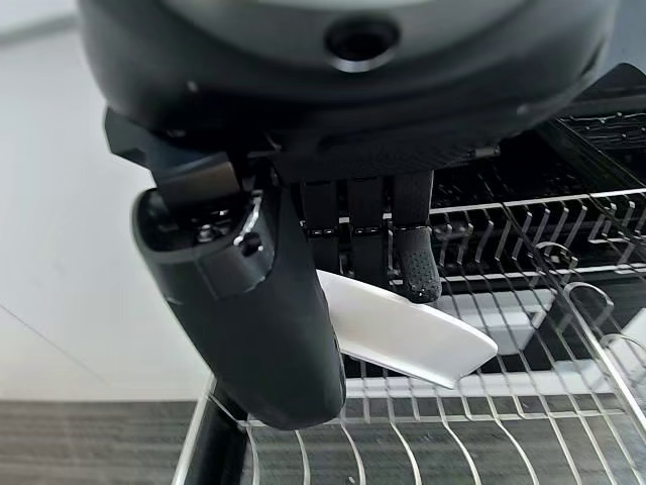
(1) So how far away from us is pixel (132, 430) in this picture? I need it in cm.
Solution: 67 cm
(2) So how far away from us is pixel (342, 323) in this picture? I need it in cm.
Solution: 12 cm
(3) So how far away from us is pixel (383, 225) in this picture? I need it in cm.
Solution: 14 cm
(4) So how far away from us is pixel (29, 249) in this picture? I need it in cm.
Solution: 33 cm
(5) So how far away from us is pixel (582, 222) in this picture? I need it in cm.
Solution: 28 cm
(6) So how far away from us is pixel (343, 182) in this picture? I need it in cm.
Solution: 14 cm
